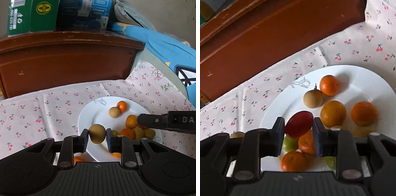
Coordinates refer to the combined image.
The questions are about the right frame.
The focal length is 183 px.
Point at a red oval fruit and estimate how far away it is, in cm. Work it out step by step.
Pixel: (298, 124)
Edge pixels: (286, 135), (311, 113)
Size in pixels = √((311 − 286)² + (135 − 113)²) = 33 px
True size ≈ 2.7 cm
Distance from the camera = focal length × true size / size in pixels = 183 × 2.7 / 33 = 15.0 cm
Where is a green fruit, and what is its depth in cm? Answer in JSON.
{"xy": [289, 144], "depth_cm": 22.0}
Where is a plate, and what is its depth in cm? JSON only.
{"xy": [385, 85], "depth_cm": 21.8}
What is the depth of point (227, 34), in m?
0.33
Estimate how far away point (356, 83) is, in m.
0.25
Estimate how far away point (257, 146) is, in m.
0.08
